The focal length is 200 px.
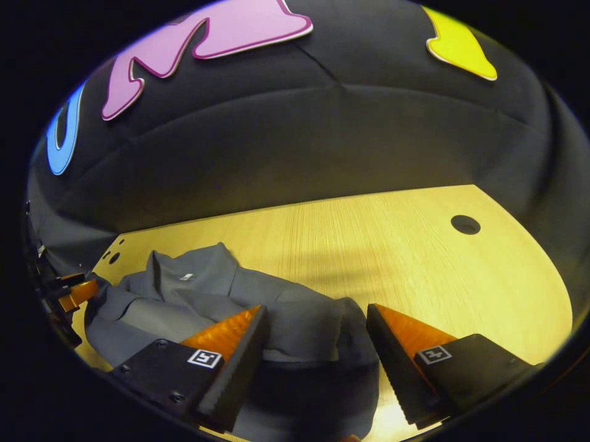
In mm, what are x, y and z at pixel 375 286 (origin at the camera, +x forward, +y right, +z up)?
(194, 88, -82)

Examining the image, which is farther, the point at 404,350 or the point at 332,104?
the point at 332,104

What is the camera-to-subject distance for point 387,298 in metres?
0.177

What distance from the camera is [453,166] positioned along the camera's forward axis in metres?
0.275

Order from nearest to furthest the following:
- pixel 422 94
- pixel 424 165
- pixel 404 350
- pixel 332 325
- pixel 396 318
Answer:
pixel 404 350, pixel 396 318, pixel 332 325, pixel 422 94, pixel 424 165

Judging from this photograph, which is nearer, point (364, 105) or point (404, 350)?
point (404, 350)

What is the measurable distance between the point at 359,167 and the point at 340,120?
0.326 feet

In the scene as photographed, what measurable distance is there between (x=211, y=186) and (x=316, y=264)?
0.240 m

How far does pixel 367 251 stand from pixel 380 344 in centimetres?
16.1

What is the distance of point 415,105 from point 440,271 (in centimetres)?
25.9

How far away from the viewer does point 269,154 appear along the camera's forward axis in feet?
0.918

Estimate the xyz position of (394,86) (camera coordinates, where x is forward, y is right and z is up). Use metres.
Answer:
(0.176, 0.126, 0.206)

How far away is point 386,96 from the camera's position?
0.193 m

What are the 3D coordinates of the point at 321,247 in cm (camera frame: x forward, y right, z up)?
(26.8, 3.7, -4.2)

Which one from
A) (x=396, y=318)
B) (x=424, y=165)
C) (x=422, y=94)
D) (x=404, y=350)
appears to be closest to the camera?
(x=404, y=350)

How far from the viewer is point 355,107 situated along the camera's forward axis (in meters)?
0.213

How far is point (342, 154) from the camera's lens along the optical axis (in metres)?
0.280

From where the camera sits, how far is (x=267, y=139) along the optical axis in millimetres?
258

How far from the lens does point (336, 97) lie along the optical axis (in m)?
0.202

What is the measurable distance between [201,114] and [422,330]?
0.343 meters

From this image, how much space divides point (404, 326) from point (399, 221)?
0.719 feet

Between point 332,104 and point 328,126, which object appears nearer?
point 332,104

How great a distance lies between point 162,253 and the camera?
0.351 metres
